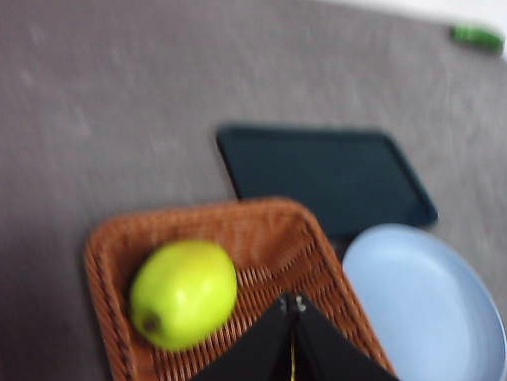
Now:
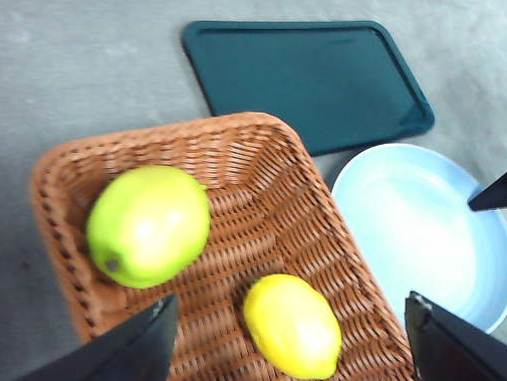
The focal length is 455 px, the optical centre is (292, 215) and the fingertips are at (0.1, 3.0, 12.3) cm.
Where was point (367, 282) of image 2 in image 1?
[378, 356]
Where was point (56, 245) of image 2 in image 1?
[104, 306]
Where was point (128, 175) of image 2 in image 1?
[168, 247]
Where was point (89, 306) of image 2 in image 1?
[127, 361]
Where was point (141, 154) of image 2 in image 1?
[179, 230]
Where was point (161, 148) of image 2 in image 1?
[197, 226]
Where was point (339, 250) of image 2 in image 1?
[353, 327]
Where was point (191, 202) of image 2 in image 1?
[222, 273]
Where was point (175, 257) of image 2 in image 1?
[206, 322]
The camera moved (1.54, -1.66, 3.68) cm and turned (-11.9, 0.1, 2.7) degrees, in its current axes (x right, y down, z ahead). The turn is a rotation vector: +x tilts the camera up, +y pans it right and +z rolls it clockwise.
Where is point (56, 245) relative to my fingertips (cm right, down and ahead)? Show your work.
In image 1: (104, 306)
Lens distortion: small
Without the rotation = (104, 306) rotated by (11.9, -0.1, -2.7) degrees = (109, 219)
Disparity in x = 109 − 56 = 53 px
Pixels from centre = 109 − 292 = -183 px
Depth = (focal length × move right − pixels from centre × move ahead) / disparity = (455 × 1.54 − (-183) × 3.68) / 53 = (700.7 − (-673.44)) / 53 = 1374.14 / 53 = 25.9 cm
Right of the camera = (x − centre x) × depth / focal length = (56 − 292) × 25.9 / 455 = -13.4 cm
Down from the camera = (y − centre y) × depth / focal length = (245 − 215) × 25.9 / 455 = 1.7 cm
Offset = (right, down, depth) − fingertips = (-13.4, 1.7, 25.9) − (0.1, 3.0, 12.3) = (-13.5, -1.3, 13.6) cm
Would the fingertips close on that exact spot? no
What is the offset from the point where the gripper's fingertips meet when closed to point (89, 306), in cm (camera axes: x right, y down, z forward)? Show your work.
In image 1: (127, 361)
Lens distortion: small
Without the rotation = (127, 361) rotated by (11.9, -0.1, -2.7) degrees = (138, 269)
Disparity in x = 138 − 89 = 49 px
Pixels from centre = 138 − 292 = -154 px
Depth = (focal length × move right − pixels from centre × move ahead) / disparity = (455 × 1.54 − (-154) × 3.68) / 49 = (700.7 − (-566.72)) / 49 = 1267.42 / 49 = 25.9 cm
Right of the camera = (x − centre x) × depth / focal length = (89 − 292) × 25.9 / 455 = -11.6 cm
Down from the camera = (y − centre y) × depth / focal length = (306 − 215) × 25.9 / 455 = 5.2 cm
Offset = (right, down, depth) − fingertips = (-11.6, 5.2, 25.9) − (0.1, 3.0, 12.3) = (-11.7, 2.2, 13.6) cm
Would the fingertips close on that exact spot? no
